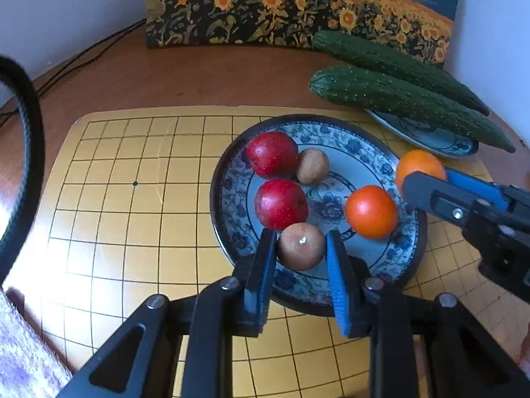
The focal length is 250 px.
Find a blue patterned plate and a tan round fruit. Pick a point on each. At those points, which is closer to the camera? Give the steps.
Blue patterned plate: pixel (360, 161), depth ≈ 19.2 cm
Tan round fruit: pixel (303, 242), depth ≈ 11.0 cm
Compare the depths: 11.0 < 19.2
Answer: tan round fruit
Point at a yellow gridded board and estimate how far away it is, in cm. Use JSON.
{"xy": [123, 242], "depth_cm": 11.8}
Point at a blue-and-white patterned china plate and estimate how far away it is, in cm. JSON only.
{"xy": [438, 141], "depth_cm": 23.1}
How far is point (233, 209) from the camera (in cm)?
14.1
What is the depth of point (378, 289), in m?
0.074
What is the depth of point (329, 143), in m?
0.197
